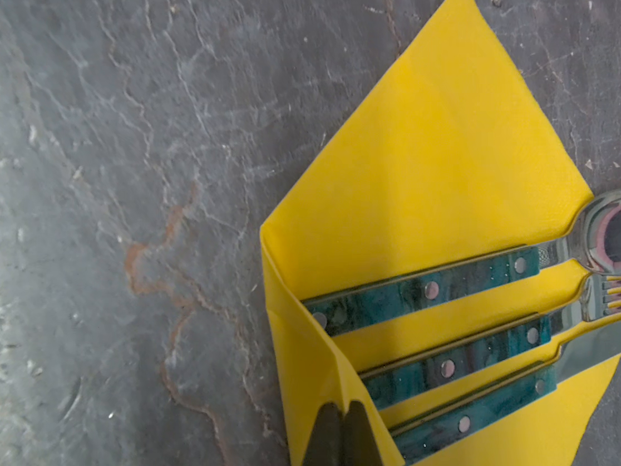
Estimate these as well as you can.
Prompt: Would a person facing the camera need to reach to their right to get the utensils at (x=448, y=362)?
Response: No.

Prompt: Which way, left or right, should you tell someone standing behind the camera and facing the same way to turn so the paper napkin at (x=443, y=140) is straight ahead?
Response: Right.

